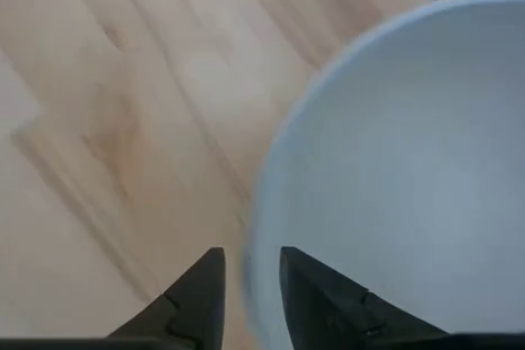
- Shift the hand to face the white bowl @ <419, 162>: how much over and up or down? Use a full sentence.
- Centering the claw on the white bowl @ <419, 162> means moving it 82 mm right and 12 mm up.
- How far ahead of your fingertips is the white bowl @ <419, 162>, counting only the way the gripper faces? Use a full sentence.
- The fingertips would draw even with the white bowl @ <419, 162> after a forward move of 66 mm.
